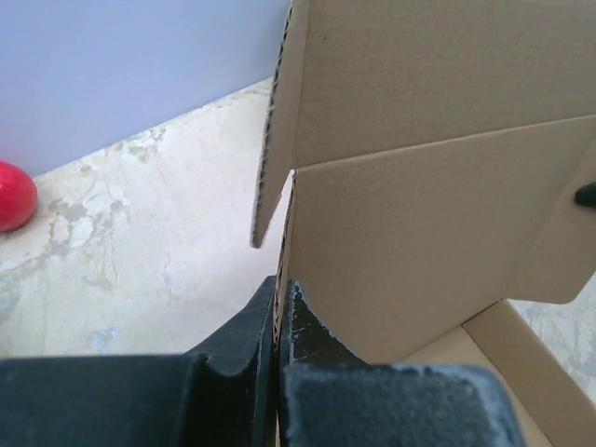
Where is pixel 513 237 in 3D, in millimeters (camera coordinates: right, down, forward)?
(158, 9, 272)

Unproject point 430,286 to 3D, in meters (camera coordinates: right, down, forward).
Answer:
(0.086, 0.040, 0.245)

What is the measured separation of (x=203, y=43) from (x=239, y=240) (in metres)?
0.296

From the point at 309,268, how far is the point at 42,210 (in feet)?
1.359

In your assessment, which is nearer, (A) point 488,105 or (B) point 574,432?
(A) point 488,105

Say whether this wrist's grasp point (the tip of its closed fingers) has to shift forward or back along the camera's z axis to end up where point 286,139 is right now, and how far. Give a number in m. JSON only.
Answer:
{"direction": "back", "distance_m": 0.038}

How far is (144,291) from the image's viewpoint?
384 millimetres

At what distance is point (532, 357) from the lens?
0.336 m

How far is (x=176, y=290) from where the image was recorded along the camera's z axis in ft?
1.273

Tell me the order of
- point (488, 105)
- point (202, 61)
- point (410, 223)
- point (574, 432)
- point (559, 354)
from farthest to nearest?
point (202, 61), point (559, 354), point (574, 432), point (410, 223), point (488, 105)

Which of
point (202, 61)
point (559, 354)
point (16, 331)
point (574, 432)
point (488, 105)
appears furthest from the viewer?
point (202, 61)

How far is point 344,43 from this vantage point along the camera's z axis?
10.6cm

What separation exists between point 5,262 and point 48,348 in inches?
4.71

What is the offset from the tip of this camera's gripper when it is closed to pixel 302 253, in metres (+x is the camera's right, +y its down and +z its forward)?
(0.007, -0.013, 0.002)

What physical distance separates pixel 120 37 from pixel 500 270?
481 mm

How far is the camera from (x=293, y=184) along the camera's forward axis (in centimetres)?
12.8

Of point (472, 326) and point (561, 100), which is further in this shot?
point (472, 326)

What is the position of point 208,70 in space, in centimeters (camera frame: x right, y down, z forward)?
(-14.6, -23.8, 54.9)

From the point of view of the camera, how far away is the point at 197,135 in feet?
1.768

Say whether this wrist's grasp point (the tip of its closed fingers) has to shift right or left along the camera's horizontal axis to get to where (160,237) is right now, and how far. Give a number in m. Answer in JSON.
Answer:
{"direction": "left", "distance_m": 0.160}

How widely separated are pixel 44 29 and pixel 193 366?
0.474 meters

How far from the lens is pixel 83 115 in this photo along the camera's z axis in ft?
1.495

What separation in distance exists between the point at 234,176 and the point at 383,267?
34.5 centimetres

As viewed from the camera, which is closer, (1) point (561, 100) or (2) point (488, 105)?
(2) point (488, 105)

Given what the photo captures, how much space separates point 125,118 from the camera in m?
0.499

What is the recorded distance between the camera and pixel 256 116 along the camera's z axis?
1.907 feet

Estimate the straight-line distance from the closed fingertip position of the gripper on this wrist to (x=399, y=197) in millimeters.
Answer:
66
